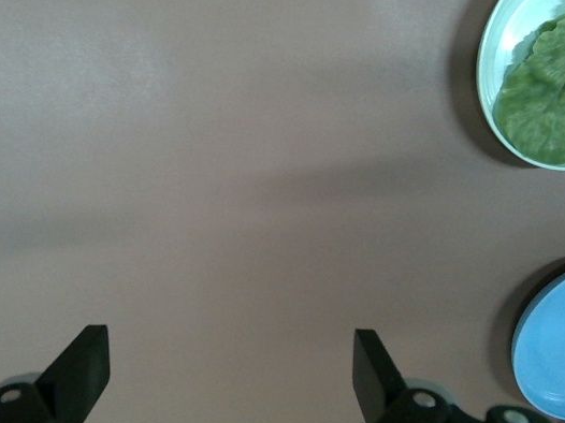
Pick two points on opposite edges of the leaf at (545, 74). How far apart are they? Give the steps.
Real size ≈ 12.4 cm
Edge pixels: (545, 23), (545, 162)
Apparent size = 162 − 23 = 139 px
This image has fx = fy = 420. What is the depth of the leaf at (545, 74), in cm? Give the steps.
Depth = focal length × real size ÷ apparent size = 420 × 12.4 ÷ 139 = 37.5 cm
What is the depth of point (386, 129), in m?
0.383
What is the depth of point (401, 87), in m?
0.375
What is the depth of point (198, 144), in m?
0.375
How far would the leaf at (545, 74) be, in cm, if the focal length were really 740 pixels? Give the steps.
Depth = focal length × real size ÷ apparent size = 740 × 12.4 ÷ 139 = 66.0 cm
